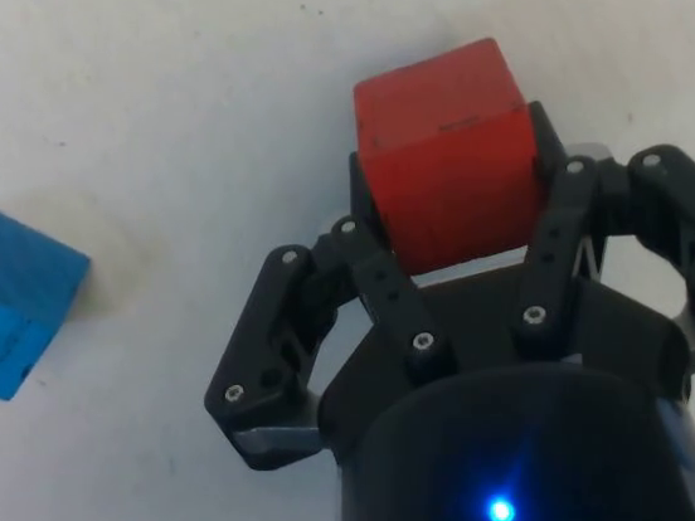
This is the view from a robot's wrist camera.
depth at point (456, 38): 28.8 cm
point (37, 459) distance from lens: 42.0 cm
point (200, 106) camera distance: 30.2 cm
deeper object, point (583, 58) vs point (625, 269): point (625, 269)
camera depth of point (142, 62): 29.2 cm
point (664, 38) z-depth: 29.0 cm
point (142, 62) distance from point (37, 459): 24.1 cm
